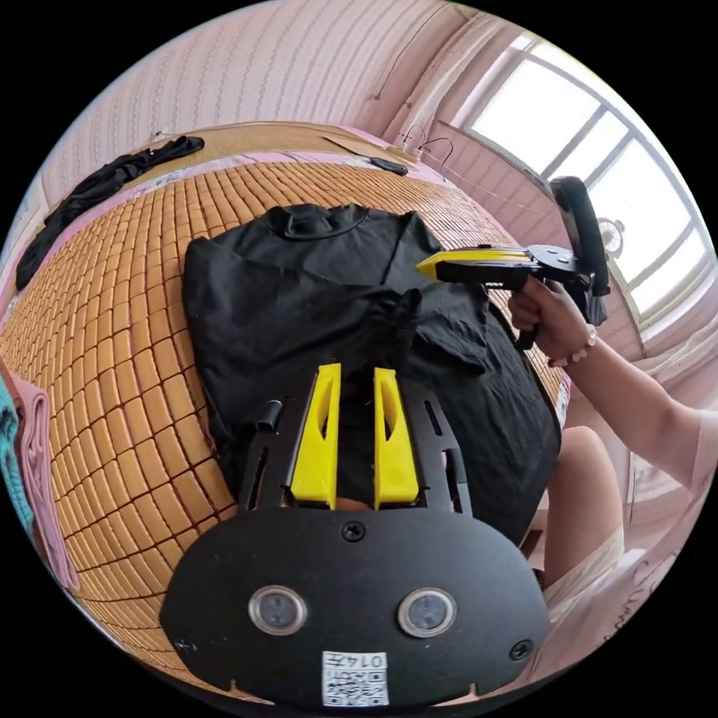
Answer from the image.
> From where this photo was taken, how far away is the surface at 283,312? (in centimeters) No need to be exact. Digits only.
20
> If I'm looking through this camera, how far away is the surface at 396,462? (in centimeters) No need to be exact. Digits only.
7
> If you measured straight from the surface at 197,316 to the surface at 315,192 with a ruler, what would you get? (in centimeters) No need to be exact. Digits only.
35
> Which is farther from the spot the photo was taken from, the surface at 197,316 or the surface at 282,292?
surface at 282,292
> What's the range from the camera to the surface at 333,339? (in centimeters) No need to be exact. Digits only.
20
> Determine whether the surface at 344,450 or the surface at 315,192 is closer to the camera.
surface at 344,450
